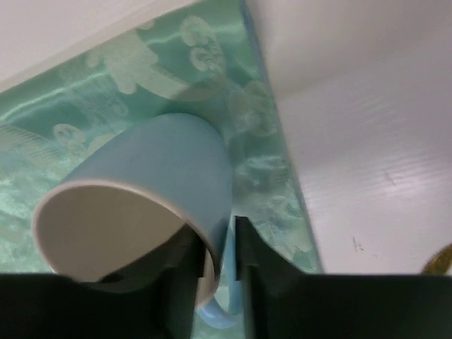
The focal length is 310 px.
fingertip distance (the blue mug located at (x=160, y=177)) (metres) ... 0.042
